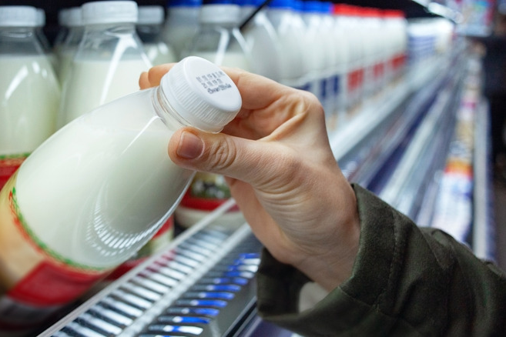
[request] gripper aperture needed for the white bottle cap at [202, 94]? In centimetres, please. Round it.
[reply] Maybe 4 centimetres.
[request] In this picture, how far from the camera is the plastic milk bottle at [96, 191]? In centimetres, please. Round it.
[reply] 42 centimetres, roughly.
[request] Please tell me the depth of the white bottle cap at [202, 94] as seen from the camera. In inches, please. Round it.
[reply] Around 15 inches.
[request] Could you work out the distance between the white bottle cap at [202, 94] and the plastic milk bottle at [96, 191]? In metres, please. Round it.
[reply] ~0.08 metres
